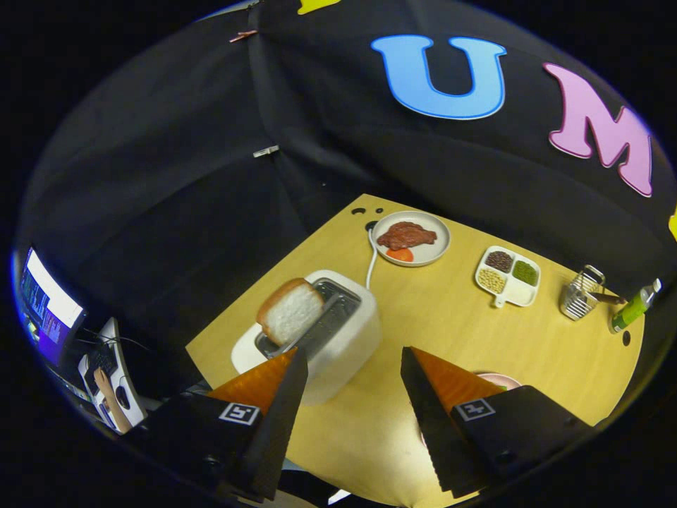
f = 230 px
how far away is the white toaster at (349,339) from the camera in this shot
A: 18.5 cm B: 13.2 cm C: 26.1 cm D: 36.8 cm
C
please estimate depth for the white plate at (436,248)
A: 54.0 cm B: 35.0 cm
A
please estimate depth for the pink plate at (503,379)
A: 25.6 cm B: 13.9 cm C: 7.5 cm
A
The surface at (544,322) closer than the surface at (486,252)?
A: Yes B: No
A
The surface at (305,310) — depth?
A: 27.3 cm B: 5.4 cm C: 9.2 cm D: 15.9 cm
A
